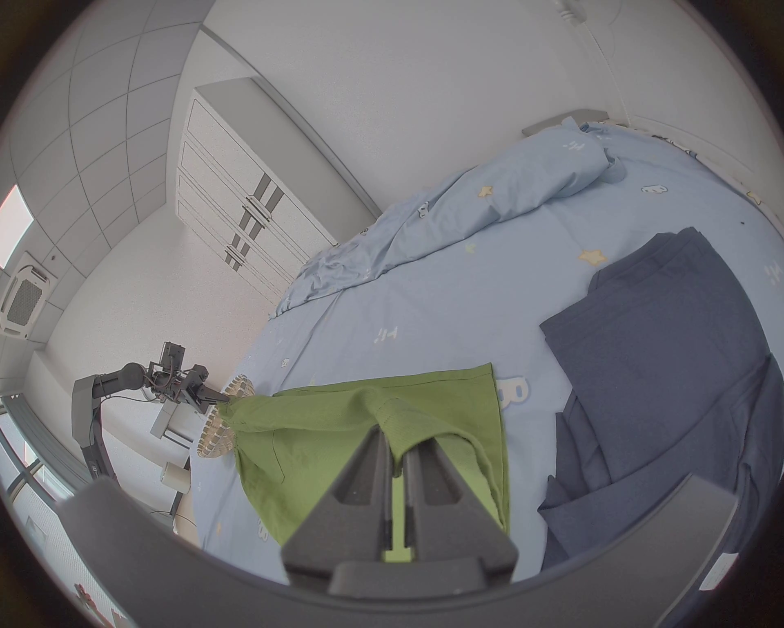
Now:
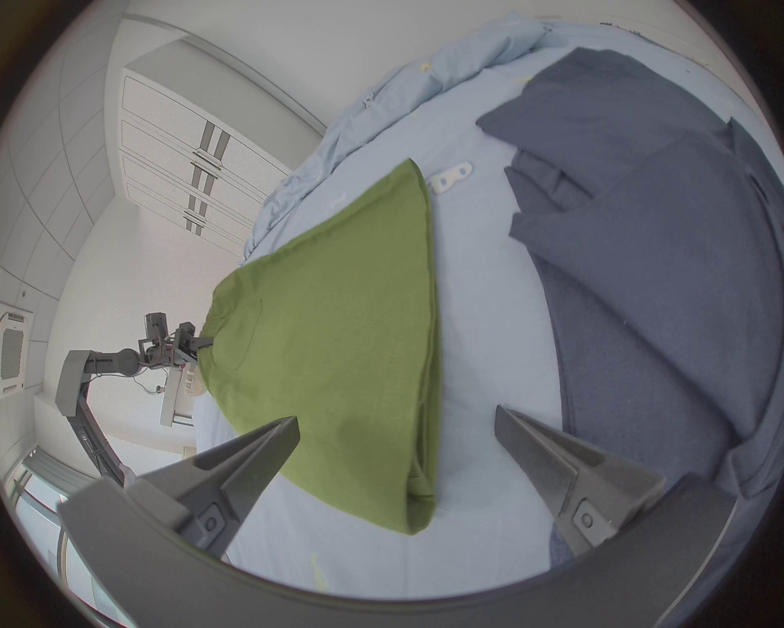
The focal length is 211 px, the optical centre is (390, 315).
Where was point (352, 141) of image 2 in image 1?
[404, 253]
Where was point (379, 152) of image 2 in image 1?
[433, 289]
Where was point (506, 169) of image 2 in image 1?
[557, 414]
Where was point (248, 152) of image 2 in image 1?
[298, 213]
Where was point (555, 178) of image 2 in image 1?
[592, 452]
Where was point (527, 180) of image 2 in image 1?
[570, 437]
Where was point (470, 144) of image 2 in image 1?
[531, 350]
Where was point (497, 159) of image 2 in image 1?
[552, 394]
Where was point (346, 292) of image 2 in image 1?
[400, 486]
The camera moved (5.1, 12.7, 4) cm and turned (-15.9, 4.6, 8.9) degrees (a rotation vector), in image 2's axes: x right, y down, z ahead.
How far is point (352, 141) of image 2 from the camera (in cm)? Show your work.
In image 1: (404, 253)
Lens distortion: too large to triangulate
Depth by eye: about 41.8 cm
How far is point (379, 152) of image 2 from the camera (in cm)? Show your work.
In image 1: (433, 289)
Lens distortion: too large to triangulate
Depth by eye: about 31.6 cm
